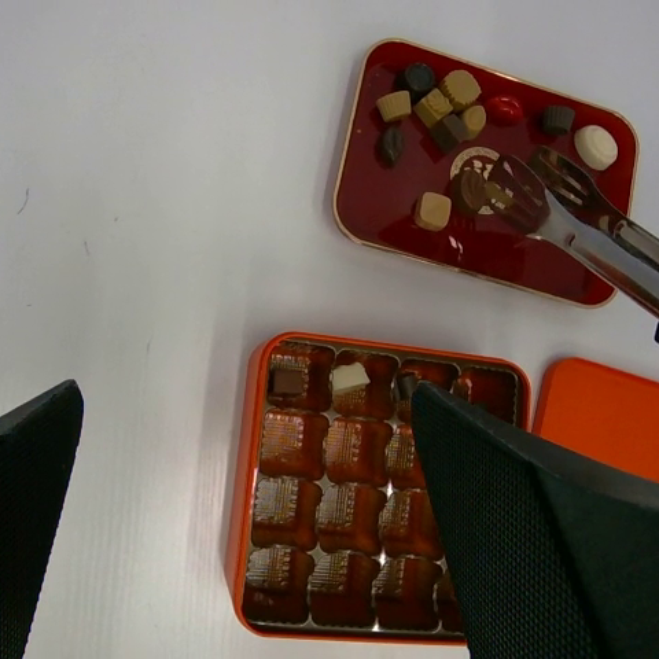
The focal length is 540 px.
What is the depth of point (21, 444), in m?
0.111
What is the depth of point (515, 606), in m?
0.092
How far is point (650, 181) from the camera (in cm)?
44.8
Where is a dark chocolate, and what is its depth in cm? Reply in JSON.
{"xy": [389, 144], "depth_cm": 40.5}
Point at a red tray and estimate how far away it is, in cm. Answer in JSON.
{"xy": [376, 198], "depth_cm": 40.8}
